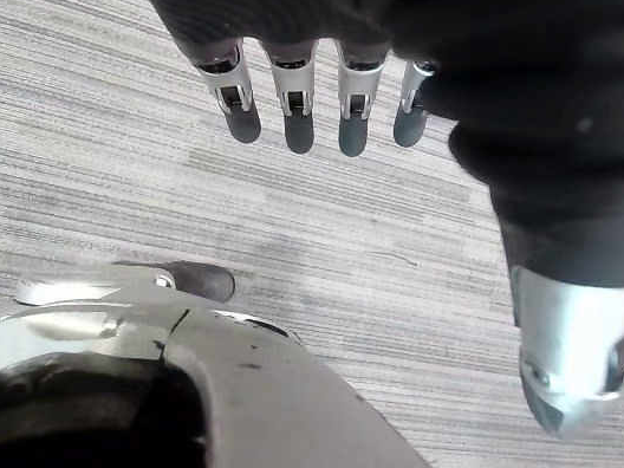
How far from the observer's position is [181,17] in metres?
0.088

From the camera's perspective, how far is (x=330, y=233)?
599 millimetres

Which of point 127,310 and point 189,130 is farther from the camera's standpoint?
point 189,130

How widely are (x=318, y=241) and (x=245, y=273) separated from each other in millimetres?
128

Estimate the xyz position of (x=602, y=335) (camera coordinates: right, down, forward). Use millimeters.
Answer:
(58, 20, 67)

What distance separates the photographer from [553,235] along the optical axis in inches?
2.34

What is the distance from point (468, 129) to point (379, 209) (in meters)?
0.563

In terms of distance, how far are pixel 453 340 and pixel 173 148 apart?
57.5 cm

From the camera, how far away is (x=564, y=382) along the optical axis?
0.075 metres

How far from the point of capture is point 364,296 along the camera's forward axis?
0.608 m

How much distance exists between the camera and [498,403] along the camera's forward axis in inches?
25.55

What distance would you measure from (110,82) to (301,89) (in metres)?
0.520

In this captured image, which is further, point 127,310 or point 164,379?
point 127,310

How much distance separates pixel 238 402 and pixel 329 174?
53.0cm

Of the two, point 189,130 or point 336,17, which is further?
point 189,130

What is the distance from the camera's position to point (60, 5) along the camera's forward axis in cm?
53.5

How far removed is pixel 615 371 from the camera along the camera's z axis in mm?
74

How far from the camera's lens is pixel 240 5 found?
0.080 m

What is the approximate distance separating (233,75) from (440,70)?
0.092 metres

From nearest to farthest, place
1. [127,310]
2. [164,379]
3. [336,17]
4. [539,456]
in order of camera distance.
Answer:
[336,17] → [164,379] → [127,310] → [539,456]

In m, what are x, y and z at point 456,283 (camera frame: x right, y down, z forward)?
(0.269, 0.091, 0.642)

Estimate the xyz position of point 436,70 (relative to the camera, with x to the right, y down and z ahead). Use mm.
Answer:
(22, -29, 62)

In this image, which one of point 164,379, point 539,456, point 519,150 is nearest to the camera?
point 519,150
